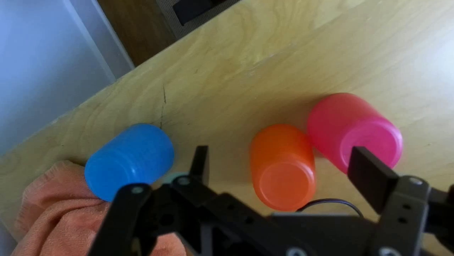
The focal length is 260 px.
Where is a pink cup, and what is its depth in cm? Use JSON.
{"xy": [347, 124], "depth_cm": 21.7}
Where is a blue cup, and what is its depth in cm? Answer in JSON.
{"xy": [133, 160], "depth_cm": 26.0}
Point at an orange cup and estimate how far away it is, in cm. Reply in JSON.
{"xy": [282, 164], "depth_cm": 23.0}
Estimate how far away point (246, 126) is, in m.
0.313
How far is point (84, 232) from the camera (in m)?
0.306
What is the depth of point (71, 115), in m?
0.343
